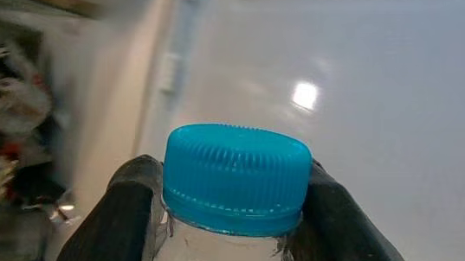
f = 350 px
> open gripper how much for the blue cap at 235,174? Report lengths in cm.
2.9
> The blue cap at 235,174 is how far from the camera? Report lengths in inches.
2.5
